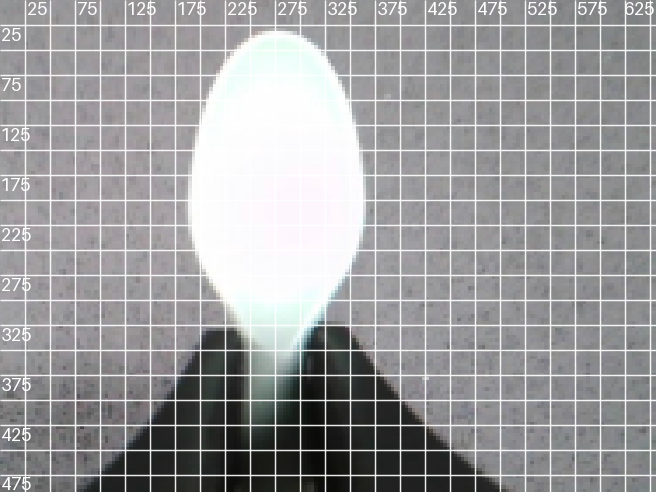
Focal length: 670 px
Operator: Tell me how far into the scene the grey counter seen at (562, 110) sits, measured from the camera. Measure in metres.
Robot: 0.493 meters
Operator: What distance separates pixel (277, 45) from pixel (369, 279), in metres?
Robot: 0.270 meters
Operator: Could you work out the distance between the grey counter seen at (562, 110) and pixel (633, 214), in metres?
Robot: 0.087 meters
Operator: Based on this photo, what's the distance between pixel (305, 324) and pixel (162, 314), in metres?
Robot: 0.247 meters
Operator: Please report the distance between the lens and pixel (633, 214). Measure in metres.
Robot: 0.461 meters
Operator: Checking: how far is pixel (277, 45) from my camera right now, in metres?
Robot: 0.137 meters
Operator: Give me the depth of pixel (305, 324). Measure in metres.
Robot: 0.128 meters
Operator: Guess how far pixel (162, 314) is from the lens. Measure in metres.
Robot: 0.359 meters
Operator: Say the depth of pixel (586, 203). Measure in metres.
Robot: 0.458 meters
